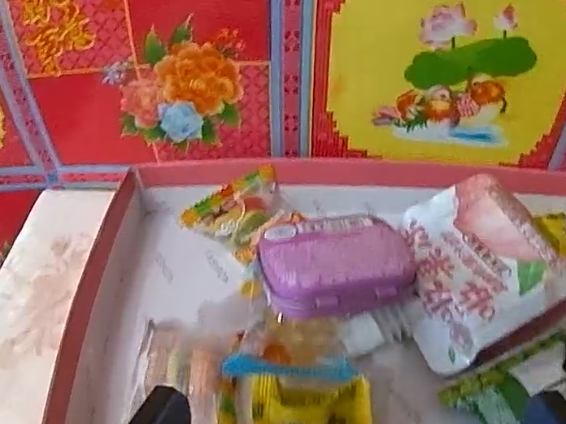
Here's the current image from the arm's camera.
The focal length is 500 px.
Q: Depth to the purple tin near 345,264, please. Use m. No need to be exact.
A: 0.18 meters.
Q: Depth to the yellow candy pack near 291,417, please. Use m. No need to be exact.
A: 0.16 meters.
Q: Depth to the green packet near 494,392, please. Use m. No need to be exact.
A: 0.17 meters.
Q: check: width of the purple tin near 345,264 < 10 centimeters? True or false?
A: True.
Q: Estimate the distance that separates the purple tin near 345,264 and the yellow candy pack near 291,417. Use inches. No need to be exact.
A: 2 inches.
